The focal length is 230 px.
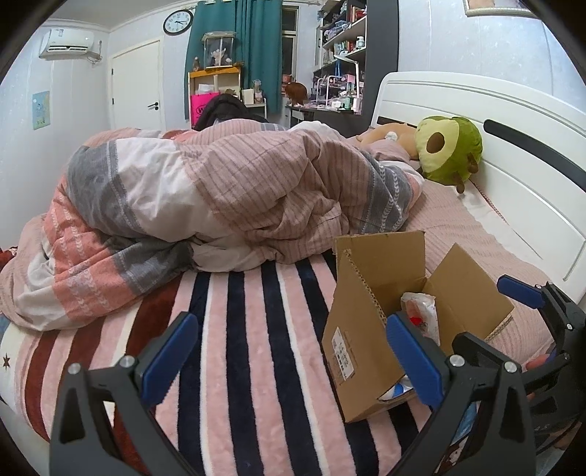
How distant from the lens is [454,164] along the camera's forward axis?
0.531 meters

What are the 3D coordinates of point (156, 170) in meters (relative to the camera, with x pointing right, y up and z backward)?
(-0.245, 0.139, -0.334)

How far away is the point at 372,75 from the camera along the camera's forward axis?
3.567ft

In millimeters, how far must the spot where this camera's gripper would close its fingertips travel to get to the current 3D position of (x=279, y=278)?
311

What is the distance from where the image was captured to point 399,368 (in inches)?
4.92

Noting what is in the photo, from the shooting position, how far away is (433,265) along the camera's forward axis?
1.340ft

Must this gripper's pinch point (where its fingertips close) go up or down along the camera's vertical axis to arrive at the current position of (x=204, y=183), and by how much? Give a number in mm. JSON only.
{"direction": "up", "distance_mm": 139}

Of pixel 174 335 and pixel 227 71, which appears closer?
pixel 174 335

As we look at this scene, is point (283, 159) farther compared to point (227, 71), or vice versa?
point (227, 71)

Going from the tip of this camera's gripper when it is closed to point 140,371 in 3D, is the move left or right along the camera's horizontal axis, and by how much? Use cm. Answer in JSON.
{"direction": "left", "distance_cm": 5.6}

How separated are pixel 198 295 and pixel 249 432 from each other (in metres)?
0.261

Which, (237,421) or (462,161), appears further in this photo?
(462,161)

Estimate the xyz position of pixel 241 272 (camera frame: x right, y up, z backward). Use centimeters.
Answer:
(-10.5, -5.0, -45.0)

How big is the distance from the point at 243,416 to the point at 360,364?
167 mm

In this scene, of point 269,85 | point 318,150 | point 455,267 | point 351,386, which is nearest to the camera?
point 351,386

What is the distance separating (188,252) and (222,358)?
23.9cm

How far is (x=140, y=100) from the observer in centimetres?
201.3

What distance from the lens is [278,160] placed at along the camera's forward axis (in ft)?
1.207

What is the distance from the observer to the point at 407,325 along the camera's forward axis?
9.0 cm

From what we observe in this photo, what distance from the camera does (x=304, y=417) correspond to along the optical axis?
0.225 metres

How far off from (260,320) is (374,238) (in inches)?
8.69

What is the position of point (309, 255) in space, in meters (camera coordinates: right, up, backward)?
(0.035, -0.016, -0.470)

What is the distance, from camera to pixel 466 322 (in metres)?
0.205

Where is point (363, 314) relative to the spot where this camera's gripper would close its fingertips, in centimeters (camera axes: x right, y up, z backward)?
(6.2, -2.3, -5.1)

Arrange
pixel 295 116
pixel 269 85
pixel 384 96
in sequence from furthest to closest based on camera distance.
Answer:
pixel 269 85, pixel 295 116, pixel 384 96

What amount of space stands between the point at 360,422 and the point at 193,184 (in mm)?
425

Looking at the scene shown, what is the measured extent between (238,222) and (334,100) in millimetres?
1652
